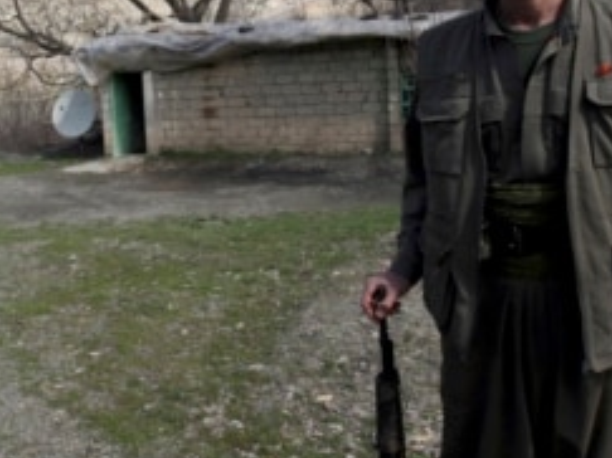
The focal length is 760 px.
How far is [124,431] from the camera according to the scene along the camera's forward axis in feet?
11.4

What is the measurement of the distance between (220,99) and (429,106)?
38.2ft

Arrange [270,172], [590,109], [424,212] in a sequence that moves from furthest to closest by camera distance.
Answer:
[270,172], [424,212], [590,109]

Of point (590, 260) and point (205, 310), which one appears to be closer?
point (590, 260)

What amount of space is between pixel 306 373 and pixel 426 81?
2.46 meters

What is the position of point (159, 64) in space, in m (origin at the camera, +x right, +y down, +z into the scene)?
(-2.62, -2.94, 13.10)

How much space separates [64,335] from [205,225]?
346 centimetres

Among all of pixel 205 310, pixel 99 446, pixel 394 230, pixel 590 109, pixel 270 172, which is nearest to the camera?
pixel 590 109

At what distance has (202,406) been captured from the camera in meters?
3.73

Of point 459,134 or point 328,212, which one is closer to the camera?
point 459,134

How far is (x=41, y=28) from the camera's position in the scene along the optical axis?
1838cm

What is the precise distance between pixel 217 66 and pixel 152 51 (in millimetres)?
1189

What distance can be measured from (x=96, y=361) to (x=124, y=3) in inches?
837

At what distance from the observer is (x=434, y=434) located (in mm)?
3486

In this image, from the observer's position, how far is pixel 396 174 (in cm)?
1085

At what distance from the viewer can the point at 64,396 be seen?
149 inches

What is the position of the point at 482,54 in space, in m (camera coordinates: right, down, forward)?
(0.43, -0.44, 1.90)

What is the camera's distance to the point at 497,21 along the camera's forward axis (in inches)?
75.4

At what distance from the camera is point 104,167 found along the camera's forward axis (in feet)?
42.5

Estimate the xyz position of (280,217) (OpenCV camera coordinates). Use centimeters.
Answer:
(-30, -14, 829)

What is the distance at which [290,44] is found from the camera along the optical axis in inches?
484

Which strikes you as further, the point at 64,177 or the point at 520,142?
the point at 64,177

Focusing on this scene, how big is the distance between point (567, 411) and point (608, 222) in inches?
18.4
